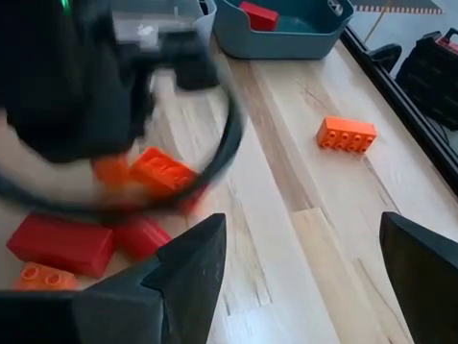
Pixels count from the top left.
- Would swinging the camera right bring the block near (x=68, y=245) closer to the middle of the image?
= no
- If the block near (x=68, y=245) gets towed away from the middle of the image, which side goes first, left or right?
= left
